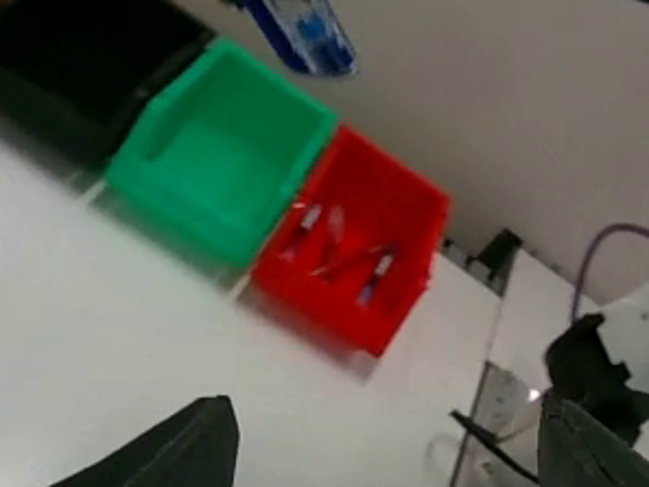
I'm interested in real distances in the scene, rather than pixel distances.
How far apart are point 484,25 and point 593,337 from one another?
1.212 ft

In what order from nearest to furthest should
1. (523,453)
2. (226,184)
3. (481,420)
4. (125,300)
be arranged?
1. (125,300)
2. (523,453)
3. (481,420)
4. (226,184)

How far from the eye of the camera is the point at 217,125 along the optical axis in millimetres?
790

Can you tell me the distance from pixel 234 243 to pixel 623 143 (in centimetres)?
42.4

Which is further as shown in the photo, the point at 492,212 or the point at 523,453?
the point at 492,212

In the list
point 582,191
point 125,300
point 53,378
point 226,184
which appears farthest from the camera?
point 582,191

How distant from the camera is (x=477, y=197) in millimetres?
924

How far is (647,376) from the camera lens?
0.55 metres

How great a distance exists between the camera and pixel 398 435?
2.145 ft

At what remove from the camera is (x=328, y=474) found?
595 mm

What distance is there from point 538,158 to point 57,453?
569 mm

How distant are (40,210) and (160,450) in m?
0.55

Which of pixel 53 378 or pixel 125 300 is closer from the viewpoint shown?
pixel 53 378

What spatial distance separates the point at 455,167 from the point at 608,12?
0.22 m

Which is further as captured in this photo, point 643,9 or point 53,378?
point 643,9

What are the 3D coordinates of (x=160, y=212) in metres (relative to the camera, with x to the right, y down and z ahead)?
(-0.121, -0.022, 0.659)

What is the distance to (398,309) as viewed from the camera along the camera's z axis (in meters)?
0.67

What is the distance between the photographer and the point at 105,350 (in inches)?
22.74

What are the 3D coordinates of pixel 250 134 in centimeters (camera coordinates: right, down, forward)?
(-6.5, -9.7, 78.9)

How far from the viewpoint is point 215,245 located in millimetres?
661

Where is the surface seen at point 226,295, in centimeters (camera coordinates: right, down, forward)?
(-7.4, 4.1, 66.5)

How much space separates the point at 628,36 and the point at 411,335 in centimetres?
34.5

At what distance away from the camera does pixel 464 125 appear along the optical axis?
0.89 metres
